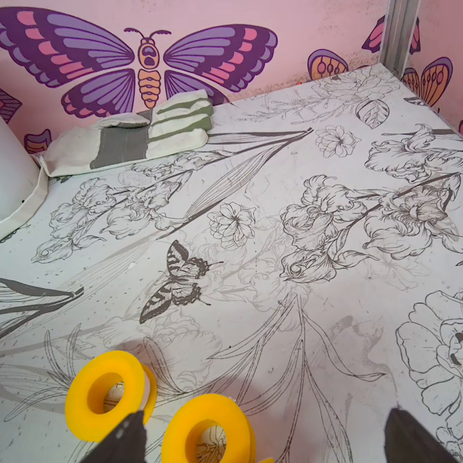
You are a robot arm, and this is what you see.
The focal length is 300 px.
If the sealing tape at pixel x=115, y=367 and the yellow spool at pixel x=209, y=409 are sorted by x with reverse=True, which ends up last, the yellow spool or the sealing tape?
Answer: The sealing tape
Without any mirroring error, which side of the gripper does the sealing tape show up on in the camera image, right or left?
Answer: Left
